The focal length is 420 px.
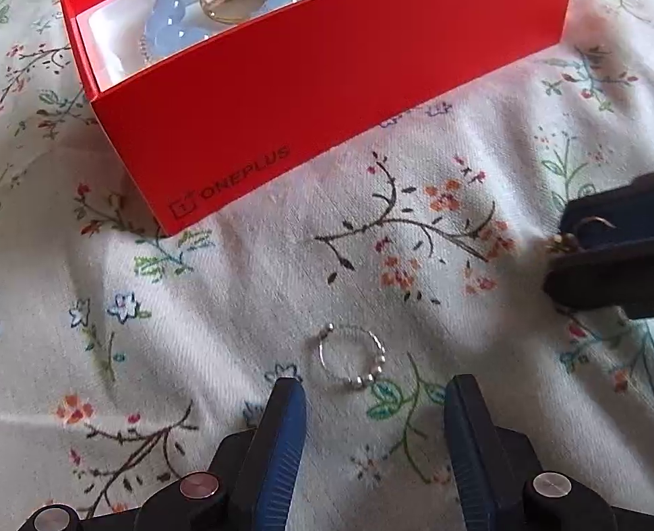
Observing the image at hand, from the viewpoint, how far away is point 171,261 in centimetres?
14.5

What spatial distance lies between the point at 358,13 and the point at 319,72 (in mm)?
21

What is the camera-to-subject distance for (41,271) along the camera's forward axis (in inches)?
5.64

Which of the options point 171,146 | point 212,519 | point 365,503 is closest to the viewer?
point 212,519

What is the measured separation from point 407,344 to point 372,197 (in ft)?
0.154

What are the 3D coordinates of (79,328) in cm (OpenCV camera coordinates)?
(-7.4, 1.9, 13.3)

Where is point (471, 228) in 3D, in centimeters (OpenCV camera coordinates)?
(4.2, -1.1, 14.0)

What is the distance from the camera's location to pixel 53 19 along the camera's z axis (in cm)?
22.4

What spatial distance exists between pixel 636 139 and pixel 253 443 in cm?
16.0

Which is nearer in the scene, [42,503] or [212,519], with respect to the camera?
[212,519]

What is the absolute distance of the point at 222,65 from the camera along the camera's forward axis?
0.117 m

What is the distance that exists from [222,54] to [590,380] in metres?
0.127

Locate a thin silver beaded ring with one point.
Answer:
[352, 356]

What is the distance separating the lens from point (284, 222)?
0.147 meters

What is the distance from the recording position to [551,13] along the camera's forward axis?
0.538 ft

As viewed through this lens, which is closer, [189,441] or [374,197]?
[189,441]

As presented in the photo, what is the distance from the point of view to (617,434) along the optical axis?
4.09 inches

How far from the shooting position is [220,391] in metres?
0.123
